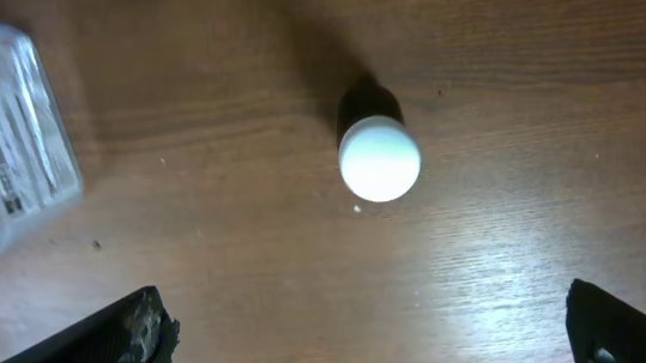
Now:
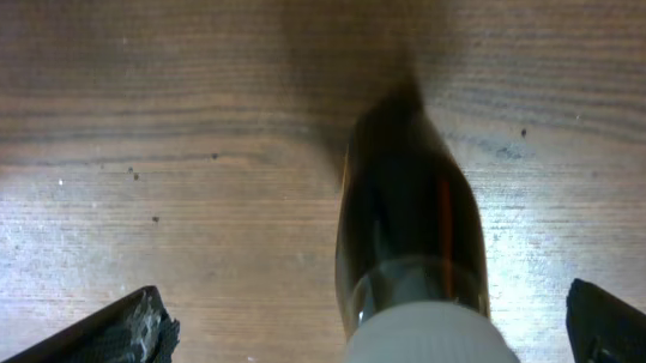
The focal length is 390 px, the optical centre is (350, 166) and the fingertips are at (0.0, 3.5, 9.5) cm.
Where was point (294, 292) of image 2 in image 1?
[315, 221]
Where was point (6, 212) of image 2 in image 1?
[127, 187]
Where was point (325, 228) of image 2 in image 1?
[331, 171]
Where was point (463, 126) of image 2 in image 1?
[402, 93]
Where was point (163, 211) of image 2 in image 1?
[227, 171]
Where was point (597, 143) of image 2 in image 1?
[486, 94]
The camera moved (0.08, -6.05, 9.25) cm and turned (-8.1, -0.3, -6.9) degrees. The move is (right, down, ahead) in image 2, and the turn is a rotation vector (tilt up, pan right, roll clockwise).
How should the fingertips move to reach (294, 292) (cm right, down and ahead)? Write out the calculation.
Same point in image 1: (315, 221)
Lens distortion: small
Without the rotation = (315, 221) rotated by (8.1, 0.3, 6.9) degrees = (314, 161)
Disparity in y = 161 − 292 = -131 px
Pixels from centre = 161 − 166 = -5 px
Depth = (focal length × move down − pixels from centre × move ahead) ÷ disparity = (390 × (-6.05) − (-5) × 9.25) ÷ (-131) = (-2359.5 − (-46.25)) ÷ (-131) = -2313.25 ÷ (-131) = 17.7 cm
Right of the camera = (x − centre x) × depth ÷ focal length = (294 − 350) × 17.7 ÷ 390 = -2.5 cm
Down from the camera = (y − centre y) × depth ÷ focal length = (292 − 166) × 17.7 ÷ 390 = 5.7 cm
From the fingertips = (right, down, depth) − fingertips = (-2.5, 5.7, 17.7) − (0.0, 3.5, 9.5) = (-2.5, 2.2, 8.2) cm
If I closed now, would that point be between the fingertips? no
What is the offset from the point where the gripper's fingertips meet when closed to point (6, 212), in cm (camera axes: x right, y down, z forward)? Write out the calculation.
Same point in image 1: (127, 187)
Lens distortion: small
Without the rotation = (127, 187) rotated by (8.1, 0.3, 6.9) degrees = (131, 105)
Disparity in x = 131 − 6 = 125 px
Pixels from centre = 131 − 350 = -219 px
Depth = (focal length × move right − pixels from centre × move ahead) ÷ disparity = (390 × 0.08 − (-219) × 9.25) ÷ 125 = (31.2 − (-2025.75)) ÷ 125 = 2056.95 ÷ 125 = 16.5 cm
Right of the camera ≈ -14.7 cm
Down from the camera ≈ 2.0 cm
From the fingertips = (right, down, depth) − fingertips = (-14.7, 2.0, 16.5) − (0.0, 3.5, 9.5) = (-14.7, -1.5, 7.0) cm
If I closed now, would that point be between the fingertips? no
